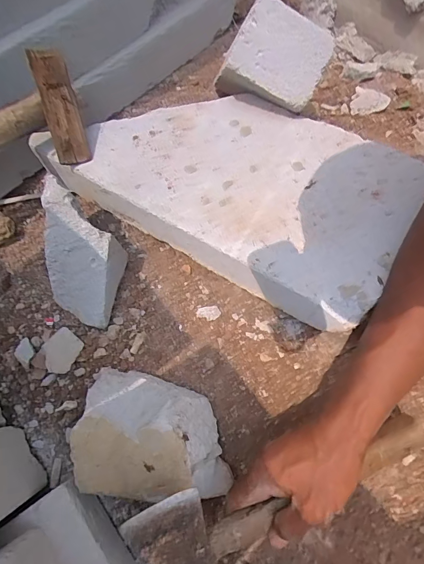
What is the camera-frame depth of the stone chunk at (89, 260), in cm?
41.4
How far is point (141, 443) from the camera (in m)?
0.346
